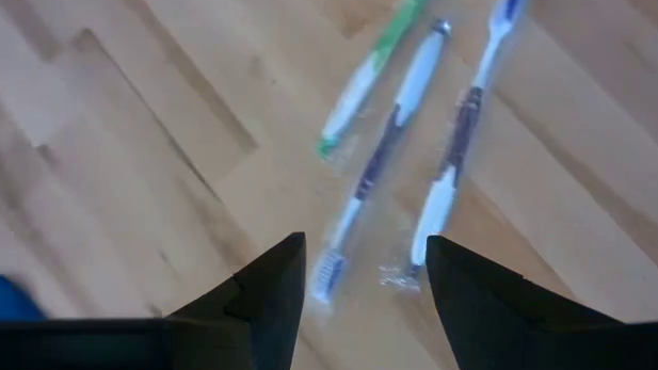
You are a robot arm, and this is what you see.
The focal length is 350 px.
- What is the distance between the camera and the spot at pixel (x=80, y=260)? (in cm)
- about 24.5 cm
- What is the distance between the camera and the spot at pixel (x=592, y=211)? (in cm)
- about 19.2 cm
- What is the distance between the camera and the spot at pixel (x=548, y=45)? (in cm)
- about 20.1 cm
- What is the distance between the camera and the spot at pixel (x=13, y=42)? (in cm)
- about 26.4 cm
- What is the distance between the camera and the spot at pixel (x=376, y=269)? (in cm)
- about 21.1 cm
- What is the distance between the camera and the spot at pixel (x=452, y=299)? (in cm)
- about 8.7 cm
